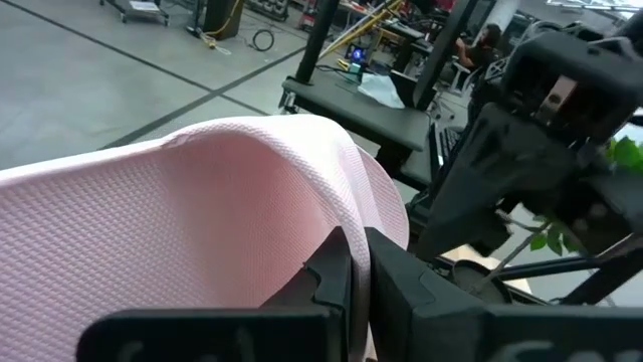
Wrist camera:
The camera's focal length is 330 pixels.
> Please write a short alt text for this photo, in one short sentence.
A black gripper holds a piece of textured pink material in a workshop-like room.
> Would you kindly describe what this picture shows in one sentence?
A black gripper grasps the edge of a pale pink, textured sheet-like item, with dark robotic equipment, a black bench-like surface, cables and a grey floor in the background.
> How far does the camera sit from the textured pink strap seen at (201, 221)? Reply in plain English.
The distance from the camera to the textured pink strap seen at (201, 221) is 13.9 centimeters.
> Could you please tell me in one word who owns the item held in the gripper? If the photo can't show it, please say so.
Unknown
